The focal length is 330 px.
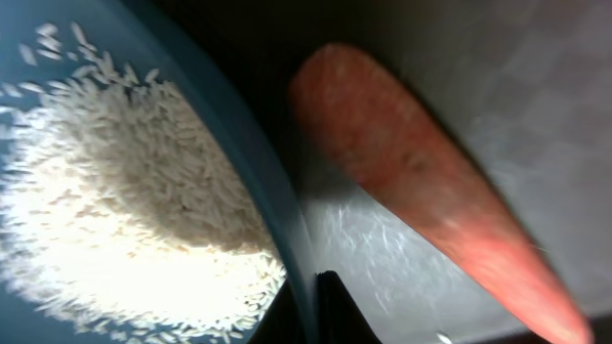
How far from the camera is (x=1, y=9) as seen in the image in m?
0.10

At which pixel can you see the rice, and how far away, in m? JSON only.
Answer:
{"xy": [122, 200], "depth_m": 0.124}

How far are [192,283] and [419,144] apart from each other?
101mm

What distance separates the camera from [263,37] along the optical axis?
106mm

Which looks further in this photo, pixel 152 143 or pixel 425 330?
pixel 425 330

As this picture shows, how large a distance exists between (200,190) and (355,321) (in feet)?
0.24

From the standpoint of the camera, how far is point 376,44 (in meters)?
0.10

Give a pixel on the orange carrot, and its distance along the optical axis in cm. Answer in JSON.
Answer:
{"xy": [429, 190], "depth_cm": 10.1}

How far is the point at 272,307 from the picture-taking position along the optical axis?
0.239 ft

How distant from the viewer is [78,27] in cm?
10.2

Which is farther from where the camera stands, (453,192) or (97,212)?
(97,212)

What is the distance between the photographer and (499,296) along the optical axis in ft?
0.37

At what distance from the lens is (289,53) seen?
106mm

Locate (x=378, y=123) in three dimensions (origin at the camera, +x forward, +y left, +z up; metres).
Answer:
(0.097, -0.021, 0.014)

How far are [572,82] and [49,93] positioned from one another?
16.9 cm

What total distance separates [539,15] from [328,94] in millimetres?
65

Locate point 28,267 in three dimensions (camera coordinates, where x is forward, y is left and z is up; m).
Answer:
(0.142, 0.119, -0.041)

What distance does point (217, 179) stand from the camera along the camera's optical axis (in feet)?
0.38
